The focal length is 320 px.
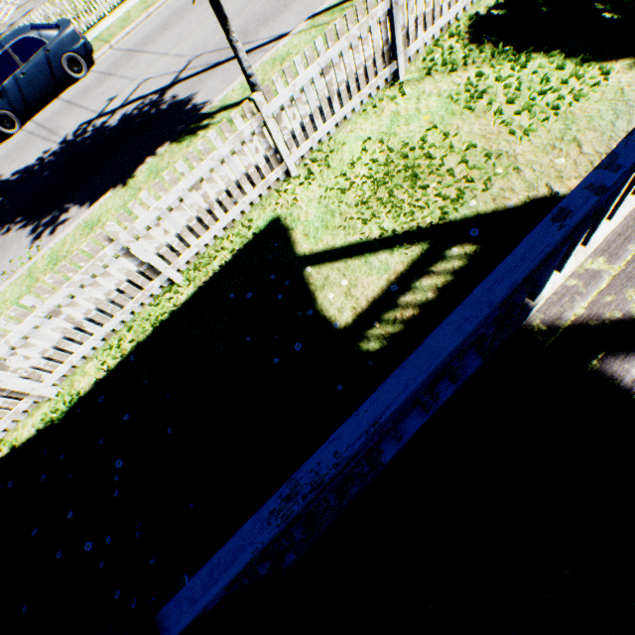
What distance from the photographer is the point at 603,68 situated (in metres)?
4.11

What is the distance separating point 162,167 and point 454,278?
6212mm

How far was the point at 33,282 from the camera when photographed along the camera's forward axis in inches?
247

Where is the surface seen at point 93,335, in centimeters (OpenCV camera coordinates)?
(-331, 27, 469)

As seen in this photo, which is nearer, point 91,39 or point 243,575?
point 243,575

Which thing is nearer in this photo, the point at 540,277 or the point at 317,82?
the point at 540,277

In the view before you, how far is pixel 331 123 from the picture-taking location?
5.09 m

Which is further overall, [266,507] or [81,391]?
[81,391]

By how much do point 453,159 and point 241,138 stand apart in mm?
2893

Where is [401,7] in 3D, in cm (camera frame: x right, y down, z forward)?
(125, -460, 471)

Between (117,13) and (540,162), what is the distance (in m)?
18.1

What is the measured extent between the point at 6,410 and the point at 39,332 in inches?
55.7

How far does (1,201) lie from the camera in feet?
29.0

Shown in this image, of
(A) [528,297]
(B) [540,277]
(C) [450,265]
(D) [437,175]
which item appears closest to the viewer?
(B) [540,277]

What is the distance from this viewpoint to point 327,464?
3.94ft

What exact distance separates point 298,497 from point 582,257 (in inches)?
94.5

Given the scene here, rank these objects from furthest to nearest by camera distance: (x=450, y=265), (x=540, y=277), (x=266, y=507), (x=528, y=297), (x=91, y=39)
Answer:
(x=91, y=39)
(x=450, y=265)
(x=528, y=297)
(x=540, y=277)
(x=266, y=507)

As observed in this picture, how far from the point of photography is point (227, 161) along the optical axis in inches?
174

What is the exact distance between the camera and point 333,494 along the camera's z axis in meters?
1.85

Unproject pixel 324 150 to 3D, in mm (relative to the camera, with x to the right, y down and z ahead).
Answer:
(123, -2764, 5250)

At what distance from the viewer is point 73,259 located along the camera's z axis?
3.94 metres

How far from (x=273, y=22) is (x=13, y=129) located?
993 cm

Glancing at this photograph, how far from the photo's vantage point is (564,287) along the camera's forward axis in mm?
2217
